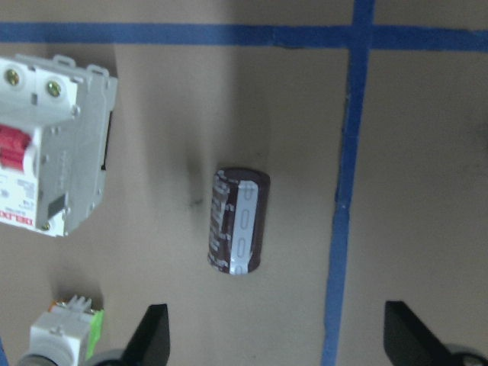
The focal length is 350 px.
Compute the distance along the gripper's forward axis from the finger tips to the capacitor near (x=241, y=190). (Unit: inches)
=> 0.7 inches
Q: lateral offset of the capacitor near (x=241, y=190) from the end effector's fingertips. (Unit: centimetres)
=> left by 1.5 centimetres
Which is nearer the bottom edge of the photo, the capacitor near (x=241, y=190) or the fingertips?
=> the fingertips
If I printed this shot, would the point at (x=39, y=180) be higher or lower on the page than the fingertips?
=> higher
